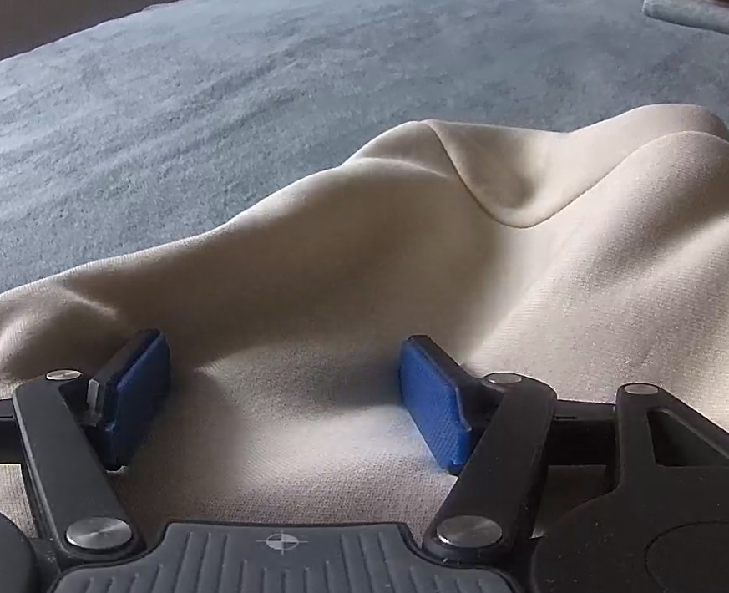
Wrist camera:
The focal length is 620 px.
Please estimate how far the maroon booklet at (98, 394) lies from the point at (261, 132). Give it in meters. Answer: I can't see the maroon booklet here.
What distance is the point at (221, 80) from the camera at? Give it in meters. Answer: It's 0.450 meters away.
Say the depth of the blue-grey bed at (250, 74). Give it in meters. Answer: The camera is 0.456 meters from the blue-grey bed at (250, 74).
